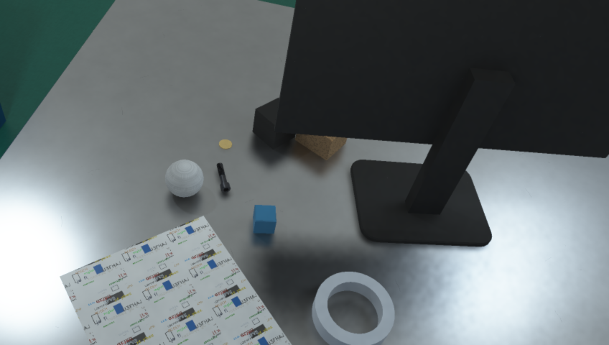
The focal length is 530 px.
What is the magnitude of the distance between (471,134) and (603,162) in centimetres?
48.1

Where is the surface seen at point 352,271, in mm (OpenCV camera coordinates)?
(70, 144, 769)

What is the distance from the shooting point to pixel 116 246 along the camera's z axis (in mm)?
731

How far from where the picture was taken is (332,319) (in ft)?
2.246

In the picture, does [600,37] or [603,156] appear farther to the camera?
[603,156]

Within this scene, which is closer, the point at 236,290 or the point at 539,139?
the point at 236,290

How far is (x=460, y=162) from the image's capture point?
2.515 feet

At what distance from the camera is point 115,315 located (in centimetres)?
66.4

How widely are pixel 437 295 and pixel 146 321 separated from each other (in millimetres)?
404

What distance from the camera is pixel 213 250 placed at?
29.64 inches

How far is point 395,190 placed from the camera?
0.879 m

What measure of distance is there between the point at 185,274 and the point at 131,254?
0.265ft

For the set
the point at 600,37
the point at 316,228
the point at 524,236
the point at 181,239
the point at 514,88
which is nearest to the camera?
the point at 600,37

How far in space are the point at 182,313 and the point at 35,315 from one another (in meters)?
0.177

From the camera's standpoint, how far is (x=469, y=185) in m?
0.916

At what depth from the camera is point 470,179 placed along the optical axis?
3.044ft

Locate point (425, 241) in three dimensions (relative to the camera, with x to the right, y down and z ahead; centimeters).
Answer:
(18.8, 10.7, 81.8)
